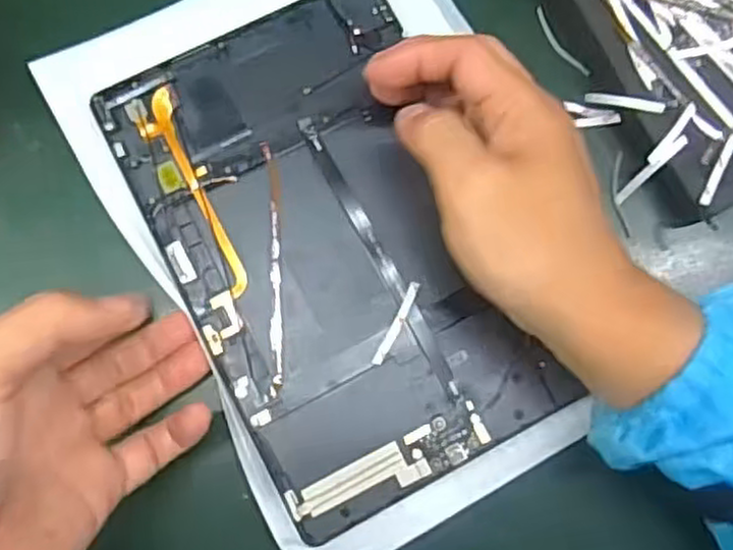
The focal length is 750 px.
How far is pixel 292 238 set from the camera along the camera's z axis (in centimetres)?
35.7

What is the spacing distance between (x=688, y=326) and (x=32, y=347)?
0.234 meters

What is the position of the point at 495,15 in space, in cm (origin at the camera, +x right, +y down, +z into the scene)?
(6.6, -13.3, 38.0)

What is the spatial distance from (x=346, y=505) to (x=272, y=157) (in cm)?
16.6

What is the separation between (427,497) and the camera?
0.346 m

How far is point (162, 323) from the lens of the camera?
34.2cm

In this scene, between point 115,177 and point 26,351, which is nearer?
point 26,351

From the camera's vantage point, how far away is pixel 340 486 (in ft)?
1.118

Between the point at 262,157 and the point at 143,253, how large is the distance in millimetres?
72

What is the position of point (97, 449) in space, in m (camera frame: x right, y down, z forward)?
(-0.106, 0.068, 0.296)

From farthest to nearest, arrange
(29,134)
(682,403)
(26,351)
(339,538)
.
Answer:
(29,134) → (339,538) → (682,403) → (26,351)

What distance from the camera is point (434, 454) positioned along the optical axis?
13.51 inches

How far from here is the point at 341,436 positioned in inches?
13.55

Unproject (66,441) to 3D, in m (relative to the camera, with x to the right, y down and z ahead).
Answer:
(-0.114, 0.063, 0.287)

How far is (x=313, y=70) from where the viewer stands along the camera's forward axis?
371 mm

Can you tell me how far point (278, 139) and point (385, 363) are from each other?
120mm

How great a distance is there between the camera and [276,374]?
1.138ft

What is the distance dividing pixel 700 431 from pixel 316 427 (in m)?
0.161

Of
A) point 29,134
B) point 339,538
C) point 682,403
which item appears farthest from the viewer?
point 29,134

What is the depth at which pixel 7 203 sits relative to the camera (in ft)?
1.192

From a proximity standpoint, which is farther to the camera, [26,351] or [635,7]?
[635,7]

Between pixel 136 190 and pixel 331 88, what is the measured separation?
107 mm

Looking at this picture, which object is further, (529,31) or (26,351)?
(529,31)
